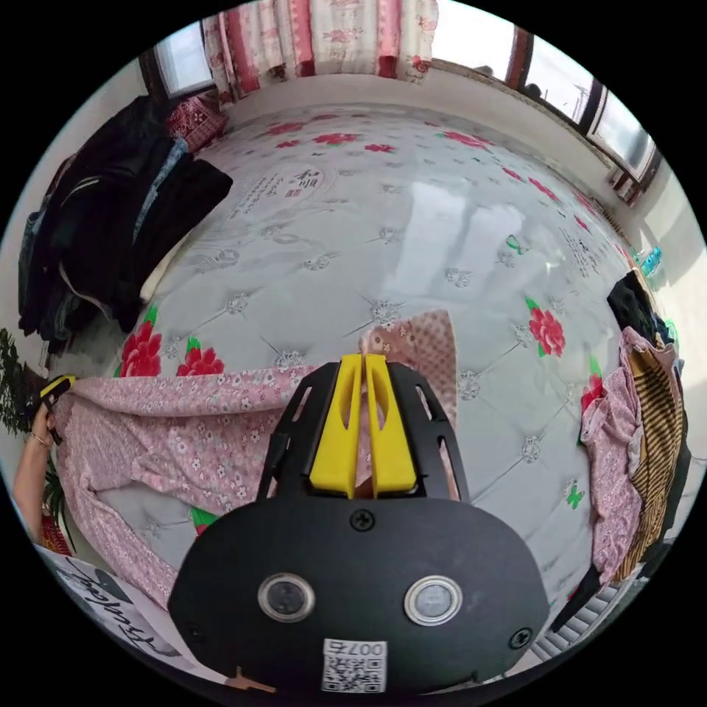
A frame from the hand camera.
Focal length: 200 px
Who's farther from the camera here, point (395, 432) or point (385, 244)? Point (385, 244).
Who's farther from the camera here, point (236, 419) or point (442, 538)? Point (236, 419).
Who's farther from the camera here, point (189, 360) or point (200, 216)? Point (200, 216).
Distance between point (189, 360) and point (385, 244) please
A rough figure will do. 33 centimetres.
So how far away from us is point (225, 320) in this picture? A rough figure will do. 25 centimetres.
